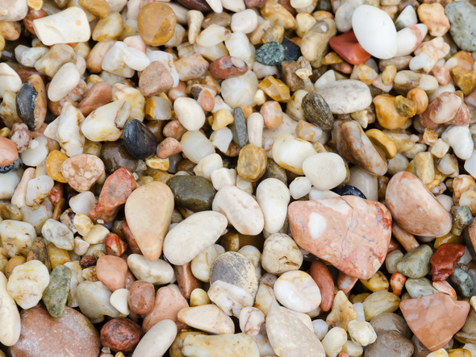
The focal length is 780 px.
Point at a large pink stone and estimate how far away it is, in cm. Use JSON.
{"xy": [343, 232], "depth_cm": 18.1}
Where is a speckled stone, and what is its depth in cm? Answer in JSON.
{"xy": [466, 25], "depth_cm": 20.7}
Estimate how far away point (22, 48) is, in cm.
19.7
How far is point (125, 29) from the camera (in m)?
0.202
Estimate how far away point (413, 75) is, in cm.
20.1
